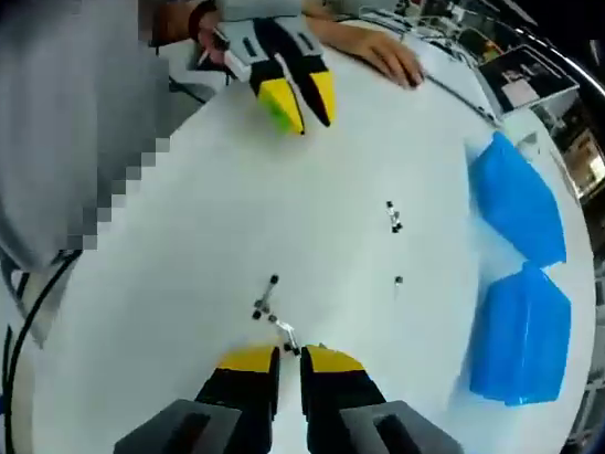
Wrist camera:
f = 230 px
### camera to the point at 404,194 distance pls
0.192 m.

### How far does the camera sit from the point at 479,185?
0.220 m.

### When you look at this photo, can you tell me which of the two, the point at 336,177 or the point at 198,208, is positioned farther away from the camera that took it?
The point at 336,177.

